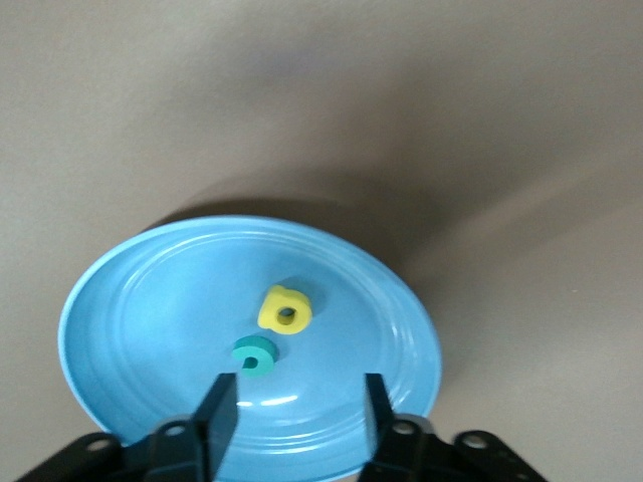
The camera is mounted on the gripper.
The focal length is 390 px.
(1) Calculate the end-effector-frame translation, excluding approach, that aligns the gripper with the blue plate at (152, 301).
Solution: Move 3.1 in left and 1.2 in up to align with the blue plate at (152, 301).
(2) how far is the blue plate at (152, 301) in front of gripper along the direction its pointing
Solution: About 1.5 in, forward only.
